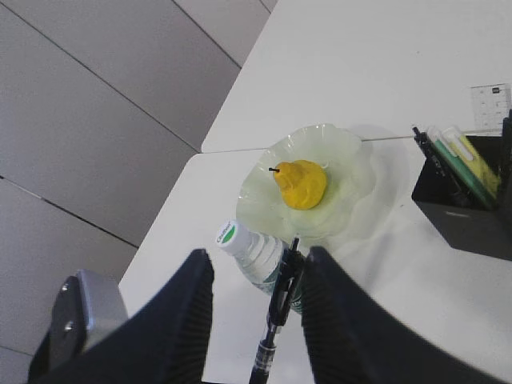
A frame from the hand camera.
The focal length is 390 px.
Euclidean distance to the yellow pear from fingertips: 0.44 meters
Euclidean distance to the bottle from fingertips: 0.28 meters
